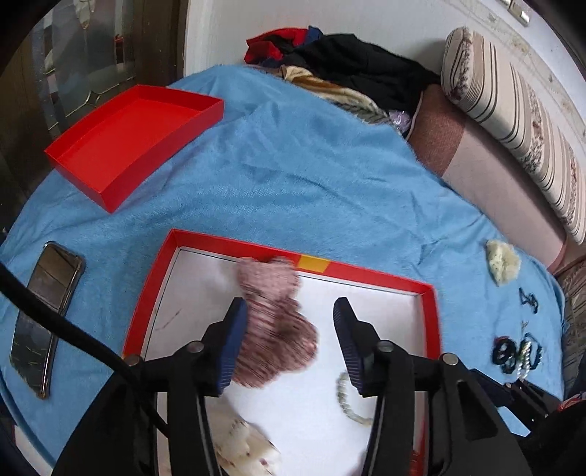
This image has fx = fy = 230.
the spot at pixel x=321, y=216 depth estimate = 0.249 m.
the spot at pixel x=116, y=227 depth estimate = 0.181 m.
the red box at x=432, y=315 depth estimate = 0.192 m.
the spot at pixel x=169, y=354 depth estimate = 0.141 m.
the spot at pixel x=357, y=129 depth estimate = 0.355 m.
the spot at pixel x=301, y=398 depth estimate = 0.144 m.
